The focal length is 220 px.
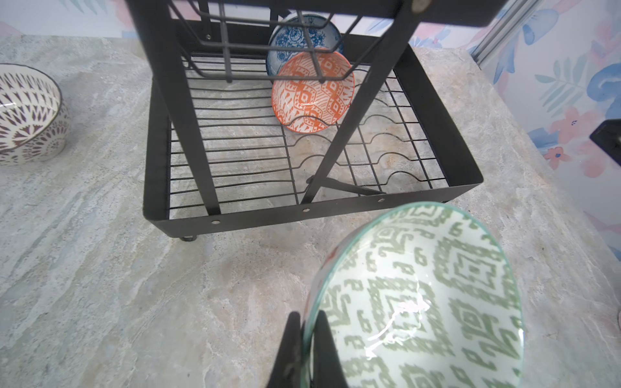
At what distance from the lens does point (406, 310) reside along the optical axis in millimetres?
136

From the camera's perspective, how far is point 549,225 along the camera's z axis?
391mm

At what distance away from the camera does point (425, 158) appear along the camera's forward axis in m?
0.387

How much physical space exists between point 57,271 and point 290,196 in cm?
26.1

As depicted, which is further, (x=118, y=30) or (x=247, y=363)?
(x=118, y=30)

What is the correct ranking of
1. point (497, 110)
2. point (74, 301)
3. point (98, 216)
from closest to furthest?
point (74, 301) < point (98, 216) < point (497, 110)

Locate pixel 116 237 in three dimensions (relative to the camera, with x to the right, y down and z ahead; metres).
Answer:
(-0.215, 0.040, 0.247)

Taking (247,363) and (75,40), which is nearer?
(247,363)

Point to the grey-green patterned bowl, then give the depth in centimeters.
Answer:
(420, 302), 13.4 centimeters

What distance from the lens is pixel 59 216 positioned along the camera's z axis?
244mm

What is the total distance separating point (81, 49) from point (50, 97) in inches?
5.30

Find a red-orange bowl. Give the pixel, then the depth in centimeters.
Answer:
(312, 97), 32.1 centimeters

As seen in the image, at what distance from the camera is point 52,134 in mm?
228

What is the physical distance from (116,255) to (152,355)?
10.6cm

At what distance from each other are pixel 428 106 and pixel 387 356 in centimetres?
37.0

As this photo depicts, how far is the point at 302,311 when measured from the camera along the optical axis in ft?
0.841

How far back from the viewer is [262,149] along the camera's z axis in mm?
329

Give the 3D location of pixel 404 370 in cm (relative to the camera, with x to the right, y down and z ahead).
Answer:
(5.8, 9.3, 12.6)

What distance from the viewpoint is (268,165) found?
1.051ft
